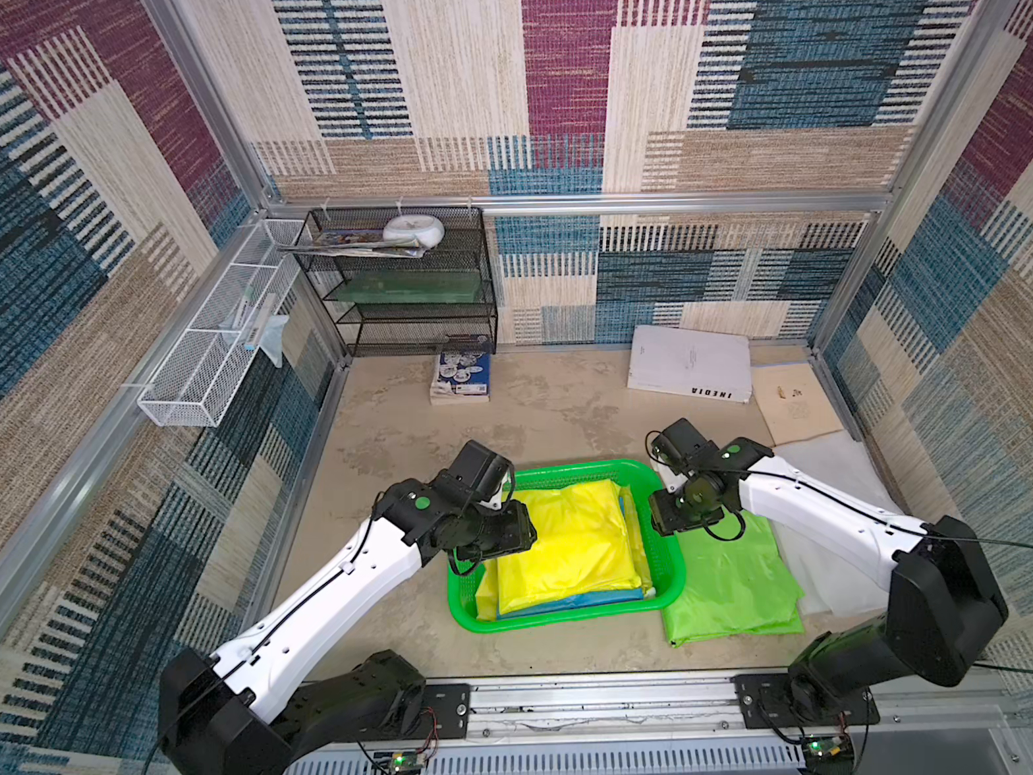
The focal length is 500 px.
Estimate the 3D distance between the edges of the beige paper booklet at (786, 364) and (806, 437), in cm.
19.4
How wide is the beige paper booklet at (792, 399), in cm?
16.4
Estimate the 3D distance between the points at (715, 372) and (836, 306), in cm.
33.1
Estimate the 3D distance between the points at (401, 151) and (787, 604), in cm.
101.7
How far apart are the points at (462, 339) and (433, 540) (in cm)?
73.9
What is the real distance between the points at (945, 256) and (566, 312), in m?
0.73
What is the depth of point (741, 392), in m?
1.10
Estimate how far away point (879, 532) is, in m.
0.48
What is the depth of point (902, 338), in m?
0.97
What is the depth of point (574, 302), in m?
1.17
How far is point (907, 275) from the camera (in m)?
0.95
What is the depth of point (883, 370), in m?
1.03
